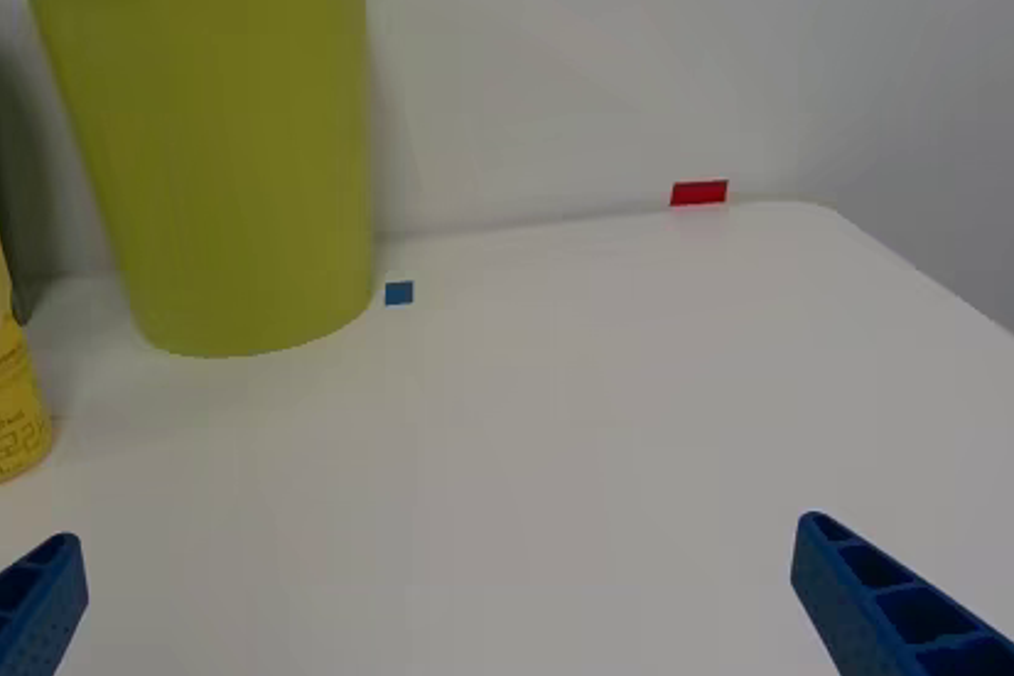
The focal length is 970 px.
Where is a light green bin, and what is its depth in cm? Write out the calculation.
Pixel: (224, 141)
Edge pixels: (89, 168), (367, 134)
Span in pixels = √((367 − 89)² + (168 − 134)²) = 280 px
True span ≈ 16.4 cm
Distance from the camera = focal length × true span ÷ span in pixels = 970 × 16.4 ÷ 280 = 56.8 cm
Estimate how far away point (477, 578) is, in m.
0.38
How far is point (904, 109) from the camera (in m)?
0.74
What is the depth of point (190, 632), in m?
0.36
